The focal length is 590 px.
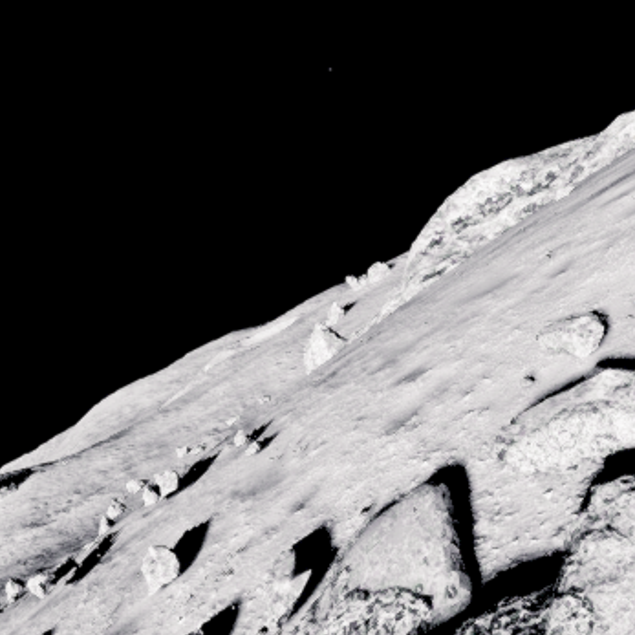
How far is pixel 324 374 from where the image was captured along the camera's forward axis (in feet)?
36.0

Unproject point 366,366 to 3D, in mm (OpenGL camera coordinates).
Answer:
(817, -760, -9100)

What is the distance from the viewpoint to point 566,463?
12.3 ft

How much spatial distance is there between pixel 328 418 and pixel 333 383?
1594 mm

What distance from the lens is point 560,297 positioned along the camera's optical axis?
6404mm

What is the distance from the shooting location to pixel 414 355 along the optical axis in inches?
316

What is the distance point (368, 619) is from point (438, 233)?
13.6 metres

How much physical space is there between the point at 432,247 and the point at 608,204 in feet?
26.1

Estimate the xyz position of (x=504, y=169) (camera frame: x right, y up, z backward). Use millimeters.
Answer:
(5308, 4190, -15798)

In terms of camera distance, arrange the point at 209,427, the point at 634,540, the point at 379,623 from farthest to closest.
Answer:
the point at 209,427 > the point at 379,623 > the point at 634,540

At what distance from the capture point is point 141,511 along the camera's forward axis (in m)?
11.3

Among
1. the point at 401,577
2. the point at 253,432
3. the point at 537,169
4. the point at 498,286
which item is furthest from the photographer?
the point at 537,169

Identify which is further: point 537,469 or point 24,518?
point 24,518

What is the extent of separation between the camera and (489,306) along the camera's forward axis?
773cm

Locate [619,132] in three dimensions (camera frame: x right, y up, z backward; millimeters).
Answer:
(7227, 4422, -12930)

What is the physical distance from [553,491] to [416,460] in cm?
179

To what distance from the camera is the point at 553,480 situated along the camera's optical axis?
3.95 metres

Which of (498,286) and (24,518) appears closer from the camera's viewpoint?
(498,286)

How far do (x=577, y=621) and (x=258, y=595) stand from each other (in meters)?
3.63

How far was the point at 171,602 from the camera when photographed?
654 centimetres

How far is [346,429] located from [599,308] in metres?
3.38

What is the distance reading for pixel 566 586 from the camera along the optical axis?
2575 millimetres

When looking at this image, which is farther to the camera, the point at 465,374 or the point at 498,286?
the point at 498,286
